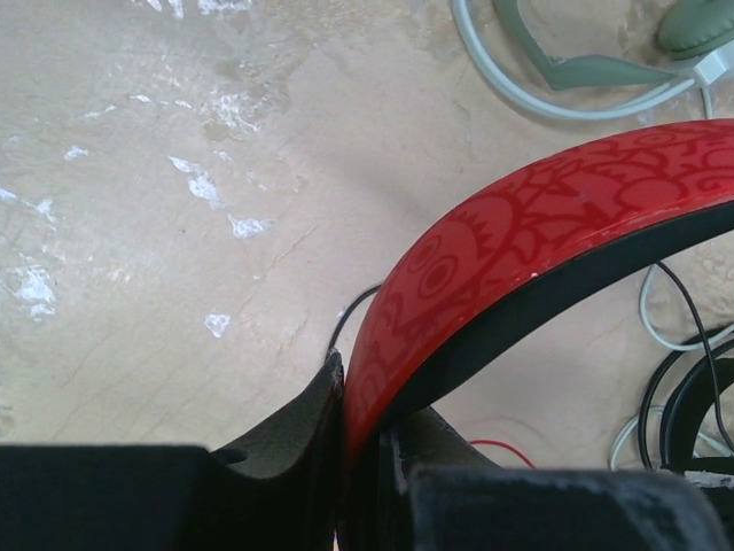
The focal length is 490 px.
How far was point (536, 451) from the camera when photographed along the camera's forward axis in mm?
413

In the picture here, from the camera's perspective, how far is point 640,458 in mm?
431

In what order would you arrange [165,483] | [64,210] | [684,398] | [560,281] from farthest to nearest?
1. [684,398]
2. [64,210]
3. [560,281]
4. [165,483]

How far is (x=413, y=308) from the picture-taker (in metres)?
0.089

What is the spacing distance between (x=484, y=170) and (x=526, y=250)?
0.926 ft

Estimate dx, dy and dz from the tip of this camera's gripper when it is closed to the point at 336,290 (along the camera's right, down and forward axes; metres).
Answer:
(-0.022, -0.015, 0.202)

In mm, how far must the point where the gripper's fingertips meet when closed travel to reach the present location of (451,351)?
66

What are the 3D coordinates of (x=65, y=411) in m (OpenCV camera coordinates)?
(-0.203, 0.092, 0.343)

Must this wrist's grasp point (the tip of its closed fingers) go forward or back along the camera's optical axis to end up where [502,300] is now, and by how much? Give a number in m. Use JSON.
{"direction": "back", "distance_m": 0.070}

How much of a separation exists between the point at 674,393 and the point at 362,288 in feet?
0.900

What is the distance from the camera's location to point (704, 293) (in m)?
0.401

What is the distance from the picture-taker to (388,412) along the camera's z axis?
0.090 metres

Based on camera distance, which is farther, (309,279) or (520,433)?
(520,433)

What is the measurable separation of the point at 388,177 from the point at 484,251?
0.261 metres

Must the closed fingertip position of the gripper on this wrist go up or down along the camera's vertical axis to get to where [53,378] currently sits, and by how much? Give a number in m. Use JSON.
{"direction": "down", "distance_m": 0.042}

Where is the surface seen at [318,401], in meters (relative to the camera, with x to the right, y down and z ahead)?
(-0.010, 0.027, 0.108)

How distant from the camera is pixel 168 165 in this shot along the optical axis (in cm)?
31.3

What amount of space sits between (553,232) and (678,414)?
1.318 feet

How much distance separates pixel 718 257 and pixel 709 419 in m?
0.157

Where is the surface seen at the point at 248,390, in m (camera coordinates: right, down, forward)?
(-0.085, 0.083, 0.359)

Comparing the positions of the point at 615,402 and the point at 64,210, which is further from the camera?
the point at 615,402

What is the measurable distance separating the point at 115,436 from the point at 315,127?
0.254 metres

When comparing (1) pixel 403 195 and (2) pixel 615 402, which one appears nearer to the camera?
(1) pixel 403 195

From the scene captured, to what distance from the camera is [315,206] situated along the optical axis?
33.3 cm

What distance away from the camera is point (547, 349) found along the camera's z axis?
0.389 m

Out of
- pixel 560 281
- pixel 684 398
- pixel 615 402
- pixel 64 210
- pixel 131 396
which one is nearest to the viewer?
pixel 560 281

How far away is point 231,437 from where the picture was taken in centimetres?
36.6
